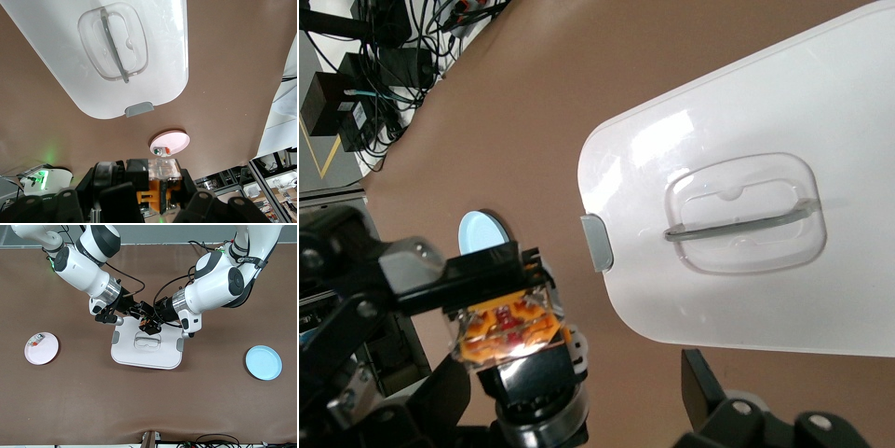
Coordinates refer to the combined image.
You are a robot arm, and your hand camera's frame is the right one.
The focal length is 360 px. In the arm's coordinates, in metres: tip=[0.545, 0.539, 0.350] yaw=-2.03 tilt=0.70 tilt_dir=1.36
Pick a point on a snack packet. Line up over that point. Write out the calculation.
Snack packet: at (506, 326)
Where the gripper would land: (728, 246)
Error right in the image ~ -0.073 m
Error up in the image ~ -0.018 m
Image right, in the arm's axes = (cos(yaw), sin(yaw)) = (cos(-2.03), sin(-2.03)) = (-0.443, -0.896)
Image up, in the arm's axes = (-sin(yaw), cos(yaw)) = (0.896, -0.443)
Move = error right * image right + error up * image up = -0.073 * (-0.443, -0.896) + (-0.018) * (0.896, -0.443) = (0.016, 0.073) m
Target = tip + move = (0.545, 0.539) + (0.016, 0.073) = (0.561, 0.612) m
Length of the move = sqrt(0.016**2 + 0.073**2) = 0.075 m
Lined up before the move (within 0.02 m)? 0.075 >= 0.02, so no
